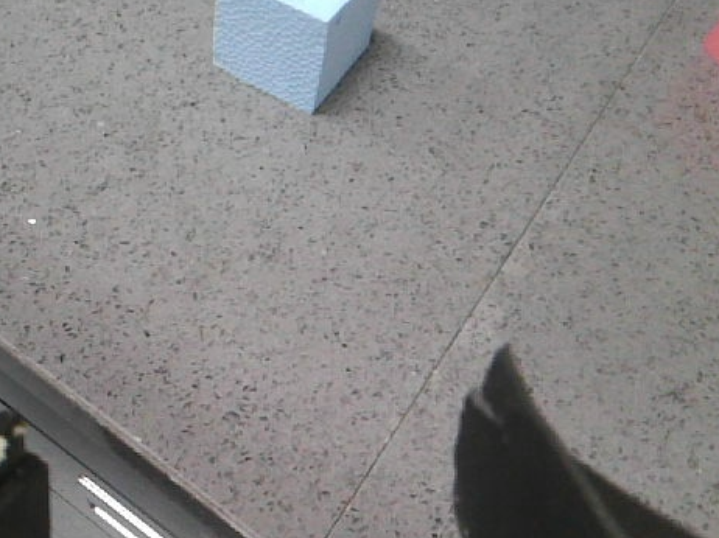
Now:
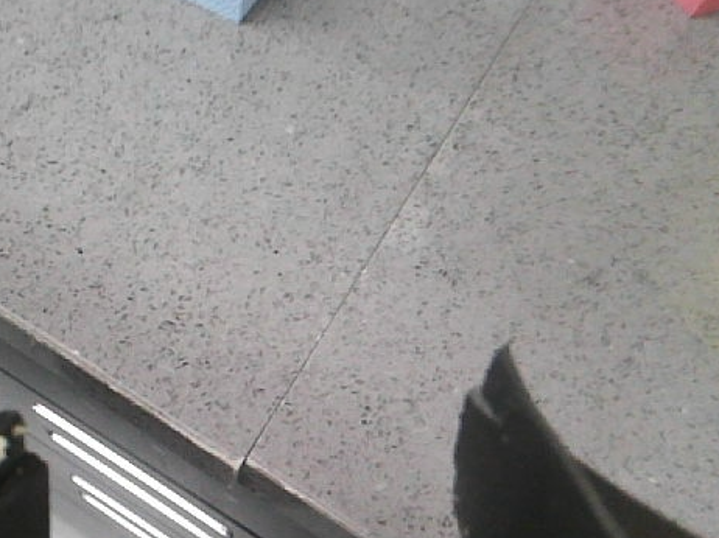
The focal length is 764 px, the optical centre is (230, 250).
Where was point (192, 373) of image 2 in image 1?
[254, 470]
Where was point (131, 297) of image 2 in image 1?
[196, 385]
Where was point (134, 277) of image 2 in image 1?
[200, 364]
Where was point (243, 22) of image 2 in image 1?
[316, 113]
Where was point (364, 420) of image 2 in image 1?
[435, 534]
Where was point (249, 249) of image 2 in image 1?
[317, 341]
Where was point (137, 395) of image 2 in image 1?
[198, 489]
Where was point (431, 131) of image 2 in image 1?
[506, 229]
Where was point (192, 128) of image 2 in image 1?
[263, 215]
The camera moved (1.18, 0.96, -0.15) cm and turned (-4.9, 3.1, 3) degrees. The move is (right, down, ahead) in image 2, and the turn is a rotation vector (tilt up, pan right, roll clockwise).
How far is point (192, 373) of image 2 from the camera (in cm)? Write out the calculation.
Match in image 1: (254, 470)
Lens distortion: small
With the camera's turn undone = (254, 470) rotated by (4.9, -3.1, -3) degrees = (222, 400)
Shift in x = 222 - 192 = 30 px
Pixels from centre = 222 - 230 = -8 px
Depth = (focal length × move right - pixels from centre × move ahead) / shift = (764 × 1.18 - (-8) × (-0.15)) / 30 = (901.52 - 1.2) / 30 = 900.32 / 30 = 30.0 cm
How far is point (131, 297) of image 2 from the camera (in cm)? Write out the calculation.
Match in image 1: (196, 385)
Lens distortion: small
With the camera's turn undone = (196, 385) rotated by (4.9, -3.1, -3) degrees = (160, 321)
Shift in x = 160 - 131 = 29 px
Pixels from centre = 160 - 230 = -70 px
Depth = (focal length × move right - pixels from centre × move ahead) / shift = (764 × 1.18 - (-70) × (-0.15)) / 29 = (901.52 - 10.5) / 29 = 891.02 / 29 = 30.7 cm
